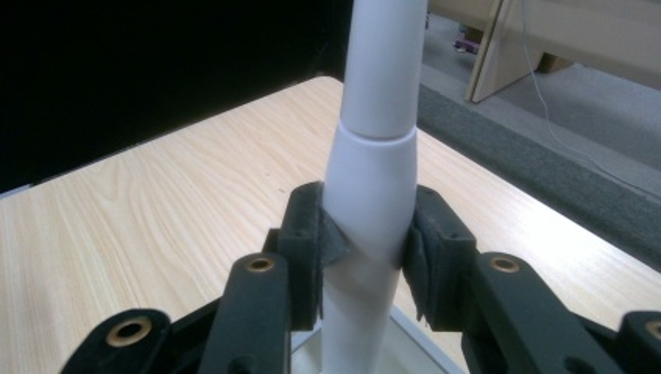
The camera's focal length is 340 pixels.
The point at 608,222 has a depth from the camera of 121.4 cm.
The z-distance from the camera to the point at 243,346 is 5.0 cm.
The z-distance from the camera to the point at 409,64 is 6.9 cm.
Of the point at 476,94 and the point at 173,58, the one with the larger depth is the point at 476,94.
The point at 337,265 is at a depth of 9.5 cm.
In camera coordinates, the point at 384,290 has a depth of 10.0 cm.
